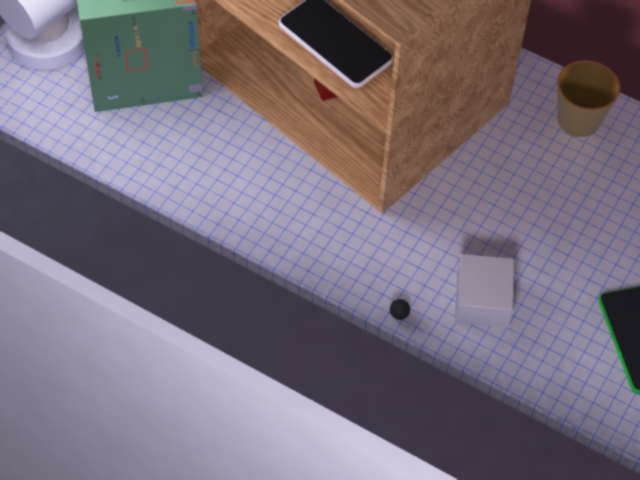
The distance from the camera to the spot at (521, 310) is 6.8 feet.
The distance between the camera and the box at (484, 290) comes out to 6.6 feet.
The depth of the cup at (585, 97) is 7.3 feet.
